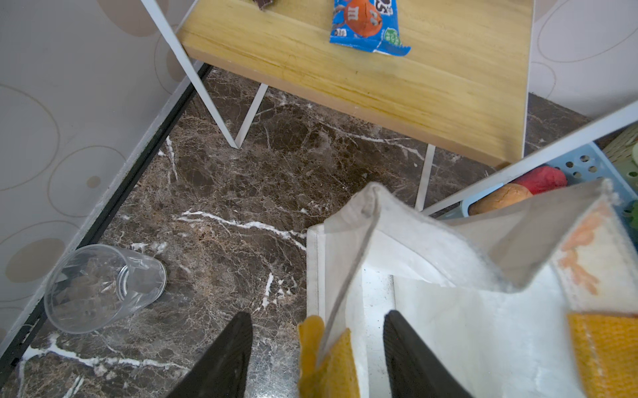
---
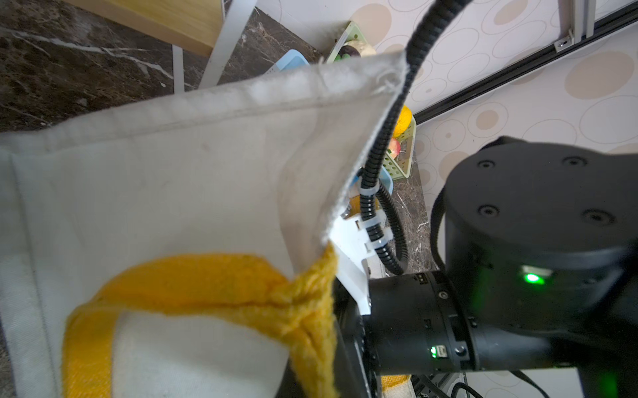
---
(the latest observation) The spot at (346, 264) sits 14.6 cm from the camera.
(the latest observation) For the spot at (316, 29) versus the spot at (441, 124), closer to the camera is the spot at (316, 29).
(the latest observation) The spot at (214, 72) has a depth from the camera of 17.3 cm.
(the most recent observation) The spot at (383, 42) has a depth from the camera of 55.7 cm.
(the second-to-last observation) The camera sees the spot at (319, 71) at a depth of 18.1 cm.
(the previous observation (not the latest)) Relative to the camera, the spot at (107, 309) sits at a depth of 25.5 cm.
